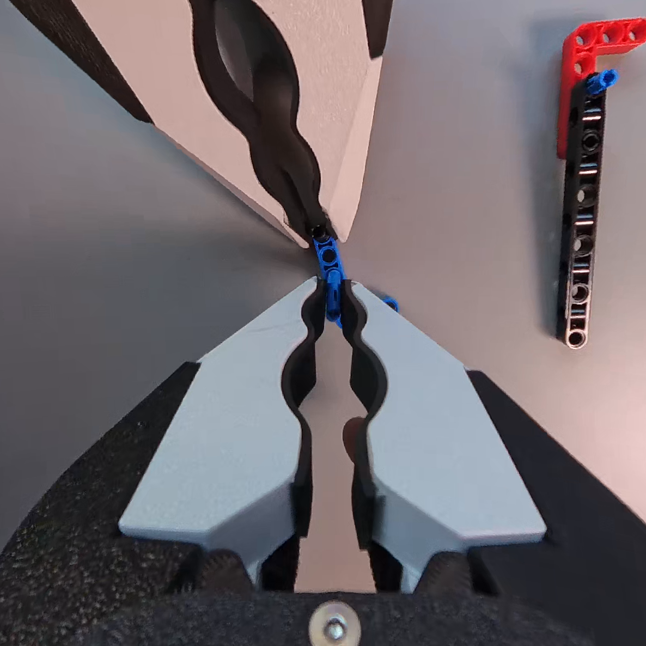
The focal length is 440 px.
### What's the distance to the spot at pixel column 229, row 89 from the camera position? Reply in plain English.
About 121 mm.

### Compute the depth of the spot at pixel column 492, row 149 in camera coordinates. Reply in plain English.
Roughly 153 mm from the viewpoint.

### Please give distance of the spot at pixel column 553, row 256 from the spot at pixel column 492, row 149. Reply in plain English.
The distance is about 44 mm.

### At what distance from the camera does the spot at pixel column 553, row 256 appear? Reply in plain English.
It's roughly 155 mm from the lens.

